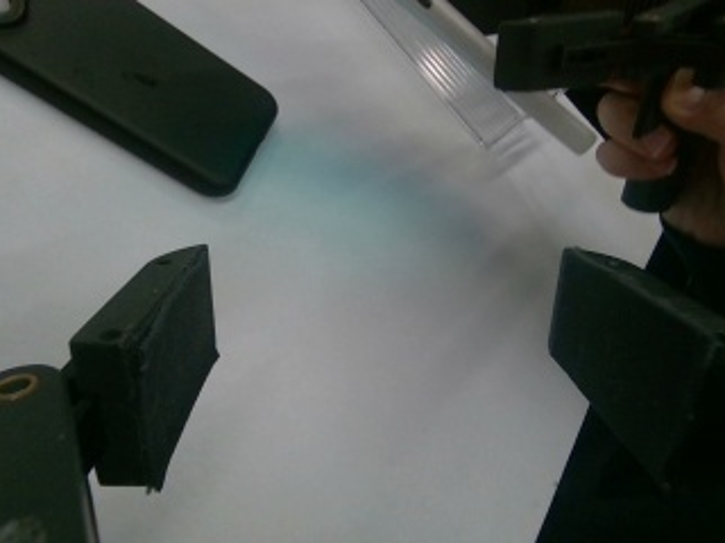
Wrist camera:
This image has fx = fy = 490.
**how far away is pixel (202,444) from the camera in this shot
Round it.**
6 inches

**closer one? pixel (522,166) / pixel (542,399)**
pixel (542,399)

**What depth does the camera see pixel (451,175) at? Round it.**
13 inches

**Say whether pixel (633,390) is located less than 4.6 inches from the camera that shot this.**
yes

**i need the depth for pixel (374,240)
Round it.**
10 inches

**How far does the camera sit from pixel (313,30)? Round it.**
12 inches

